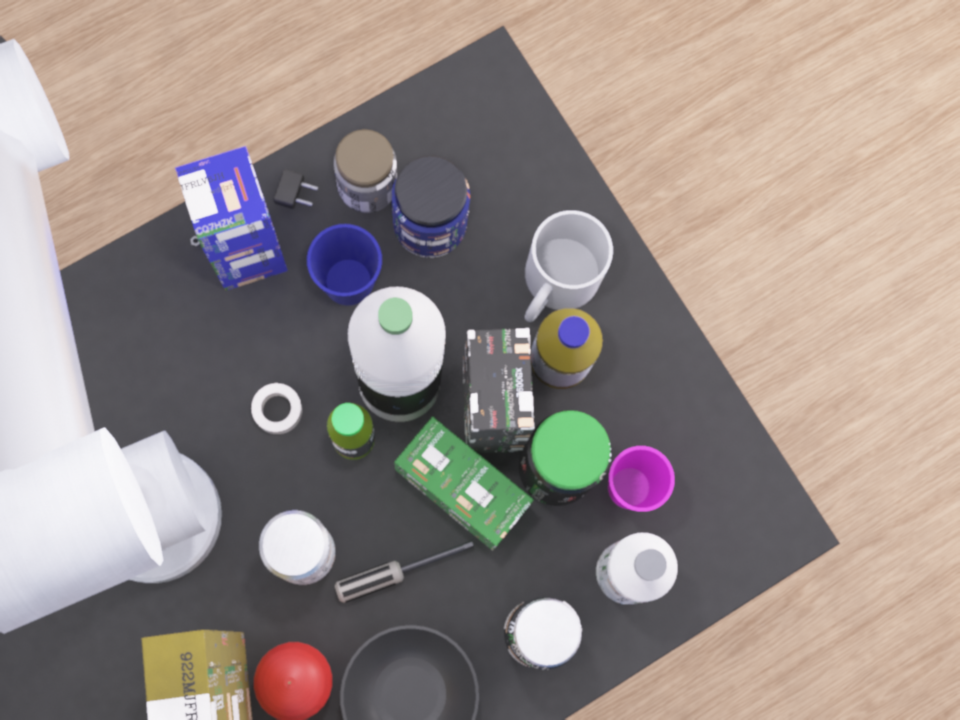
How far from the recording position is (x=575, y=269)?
152.4cm

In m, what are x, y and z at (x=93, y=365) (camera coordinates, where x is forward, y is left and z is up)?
(1.483, 0.412, -0.006)

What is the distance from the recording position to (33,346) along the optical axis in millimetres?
992

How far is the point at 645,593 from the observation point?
52.95 inches

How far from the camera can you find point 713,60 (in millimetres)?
2509

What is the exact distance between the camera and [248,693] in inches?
55.66

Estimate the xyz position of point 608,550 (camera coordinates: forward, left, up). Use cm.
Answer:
(141.8, -13.1, -19.4)

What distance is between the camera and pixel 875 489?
7.762 feet

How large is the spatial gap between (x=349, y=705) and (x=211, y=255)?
46.9 cm

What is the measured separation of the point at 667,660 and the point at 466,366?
42.07 inches

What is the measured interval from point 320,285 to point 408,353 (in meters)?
0.23

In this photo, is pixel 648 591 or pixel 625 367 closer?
pixel 648 591

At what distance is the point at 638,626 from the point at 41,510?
2.389ft

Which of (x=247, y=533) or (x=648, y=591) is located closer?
(x=648, y=591)

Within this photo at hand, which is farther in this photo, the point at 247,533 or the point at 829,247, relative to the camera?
the point at 829,247

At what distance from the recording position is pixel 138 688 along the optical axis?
1.42 m

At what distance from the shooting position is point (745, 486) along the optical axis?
1488mm

